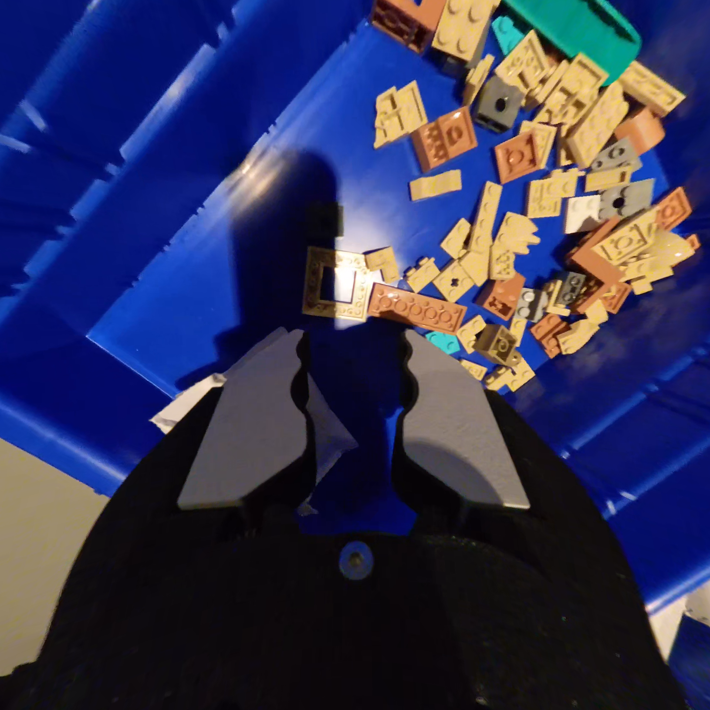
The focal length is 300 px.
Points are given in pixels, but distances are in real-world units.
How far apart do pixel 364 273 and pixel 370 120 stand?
6.4 cm

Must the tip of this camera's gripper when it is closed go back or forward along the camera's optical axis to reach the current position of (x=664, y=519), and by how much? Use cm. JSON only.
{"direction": "back", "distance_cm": 4.0}

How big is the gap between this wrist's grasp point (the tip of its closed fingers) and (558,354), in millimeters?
123

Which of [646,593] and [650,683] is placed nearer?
[650,683]

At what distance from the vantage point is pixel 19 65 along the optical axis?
5.3cm

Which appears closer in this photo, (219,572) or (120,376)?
(219,572)

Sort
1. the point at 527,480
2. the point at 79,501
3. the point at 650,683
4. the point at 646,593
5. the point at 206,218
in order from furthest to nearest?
the point at 79,501 > the point at 206,218 > the point at 646,593 > the point at 527,480 > the point at 650,683

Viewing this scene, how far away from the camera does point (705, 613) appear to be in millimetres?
170

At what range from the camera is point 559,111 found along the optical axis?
129 mm

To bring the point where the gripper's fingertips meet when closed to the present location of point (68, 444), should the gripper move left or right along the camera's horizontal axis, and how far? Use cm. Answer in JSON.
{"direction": "left", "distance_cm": 10.7}

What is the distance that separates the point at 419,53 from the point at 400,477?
16.2 cm

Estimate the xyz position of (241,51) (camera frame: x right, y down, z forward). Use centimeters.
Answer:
(-3.2, -8.6, 8.4)

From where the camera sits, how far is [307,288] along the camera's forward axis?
0.146m

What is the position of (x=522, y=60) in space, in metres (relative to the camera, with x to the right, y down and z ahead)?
(0.068, -0.119, 0.121)

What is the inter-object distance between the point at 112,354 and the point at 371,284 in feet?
0.442

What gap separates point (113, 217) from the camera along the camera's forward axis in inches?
3.83

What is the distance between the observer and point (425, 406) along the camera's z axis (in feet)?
0.282

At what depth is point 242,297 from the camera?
0.481ft

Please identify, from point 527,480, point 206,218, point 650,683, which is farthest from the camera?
point 206,218

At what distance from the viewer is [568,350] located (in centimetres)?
16.5

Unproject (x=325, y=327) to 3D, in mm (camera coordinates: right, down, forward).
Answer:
(-15, -14, 156)

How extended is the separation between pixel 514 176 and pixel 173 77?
0.134 m

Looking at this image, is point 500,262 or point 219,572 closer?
point 219,572

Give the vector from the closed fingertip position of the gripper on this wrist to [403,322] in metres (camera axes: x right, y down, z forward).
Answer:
(0.026, -0.007, 0.011)

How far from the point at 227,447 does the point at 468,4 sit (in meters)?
0.166

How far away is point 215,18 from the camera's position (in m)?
0.073

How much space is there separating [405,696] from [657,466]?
0.436ft
